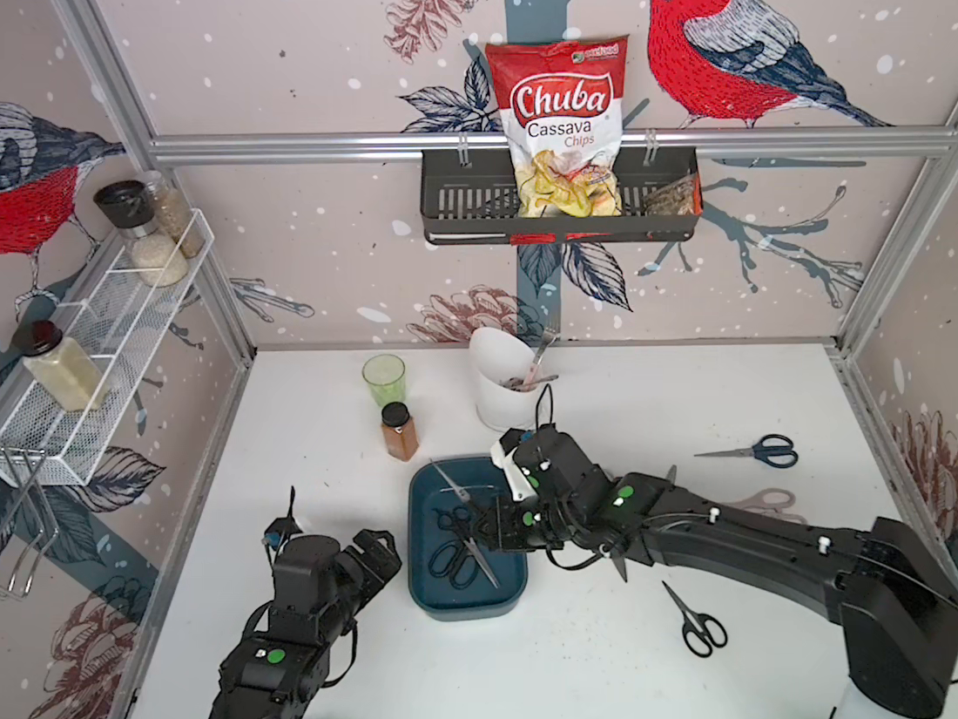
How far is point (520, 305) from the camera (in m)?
1.224
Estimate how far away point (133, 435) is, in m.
0.953
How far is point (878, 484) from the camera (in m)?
1.034
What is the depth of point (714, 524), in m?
0.557
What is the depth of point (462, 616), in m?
0.879
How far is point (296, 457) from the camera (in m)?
1.070
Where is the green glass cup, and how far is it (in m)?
(387, 376), 1.107 m
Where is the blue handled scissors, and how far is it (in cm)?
(778, 450), 107.0 cm
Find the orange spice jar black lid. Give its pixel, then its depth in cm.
(401, 439), 102.8 cm
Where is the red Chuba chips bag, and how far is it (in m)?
(564, 133), 0.839 m
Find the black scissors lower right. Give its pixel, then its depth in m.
(702, 632), 0.870 m
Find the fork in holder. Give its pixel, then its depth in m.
(532, 381), 1.056 m
